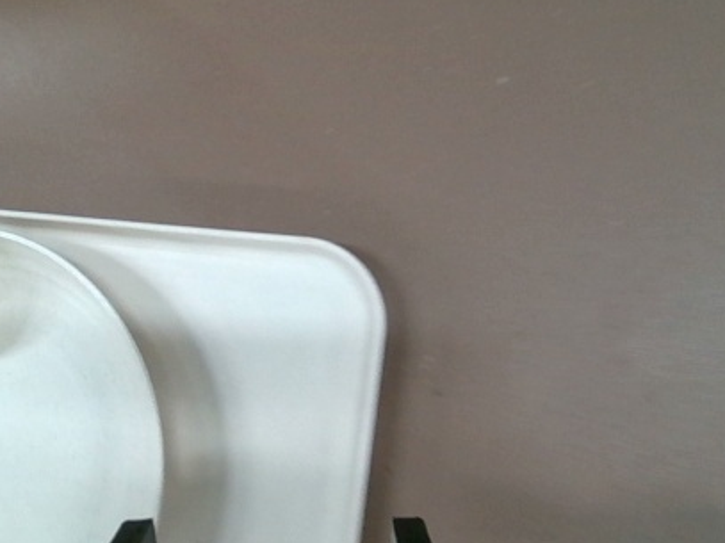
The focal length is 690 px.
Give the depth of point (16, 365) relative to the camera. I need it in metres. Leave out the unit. 0.302
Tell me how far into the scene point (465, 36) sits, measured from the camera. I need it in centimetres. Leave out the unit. 29.3
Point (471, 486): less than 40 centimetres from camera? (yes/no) yes
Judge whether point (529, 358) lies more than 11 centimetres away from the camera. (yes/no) yes
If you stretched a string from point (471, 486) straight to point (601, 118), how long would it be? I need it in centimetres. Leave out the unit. 15.4
